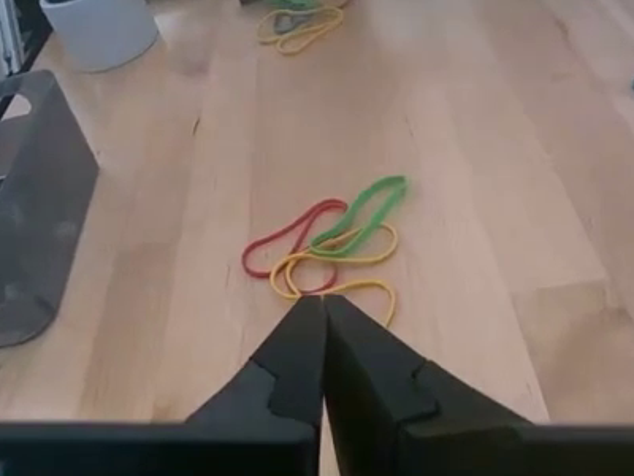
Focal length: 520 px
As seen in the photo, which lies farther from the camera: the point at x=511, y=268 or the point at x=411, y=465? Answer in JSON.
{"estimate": "point at x=511, y=268"}
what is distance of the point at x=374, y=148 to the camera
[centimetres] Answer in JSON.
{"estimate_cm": 35.5}
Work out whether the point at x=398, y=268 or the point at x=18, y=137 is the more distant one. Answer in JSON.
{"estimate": "point at x=18, y=137"}
